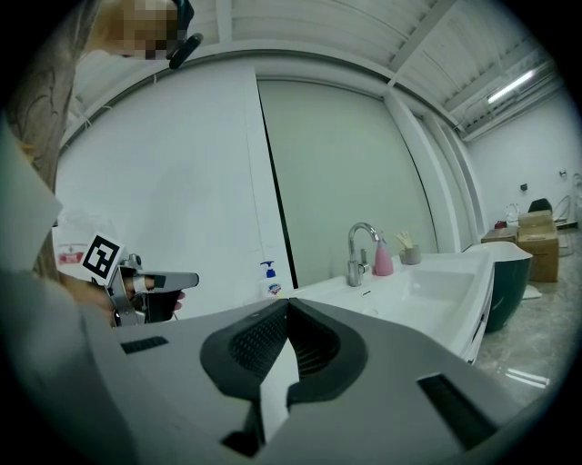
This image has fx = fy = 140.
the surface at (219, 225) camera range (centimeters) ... 52.5
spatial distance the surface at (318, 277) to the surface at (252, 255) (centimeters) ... 38.9
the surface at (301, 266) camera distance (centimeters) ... 71.2
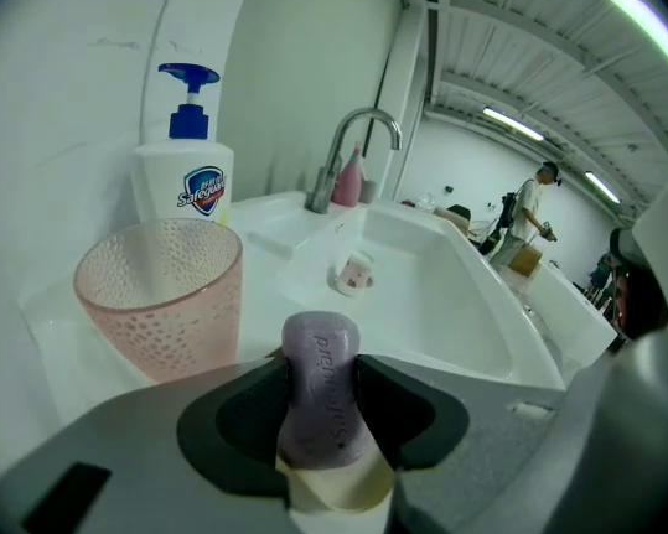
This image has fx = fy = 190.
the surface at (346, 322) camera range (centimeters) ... 10.0
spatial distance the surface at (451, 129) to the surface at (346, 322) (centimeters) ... 496.4
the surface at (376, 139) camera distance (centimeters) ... 142.6
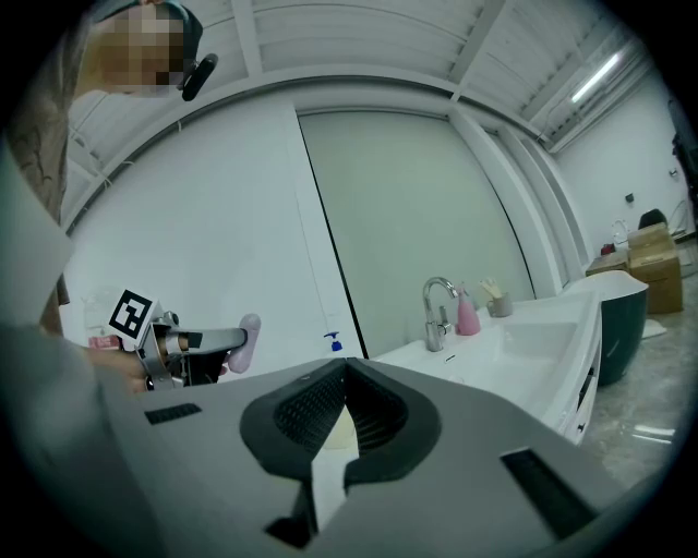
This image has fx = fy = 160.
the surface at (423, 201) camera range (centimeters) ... 93.5
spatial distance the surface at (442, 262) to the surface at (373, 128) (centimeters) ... 119.2
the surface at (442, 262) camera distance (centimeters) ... 85.7
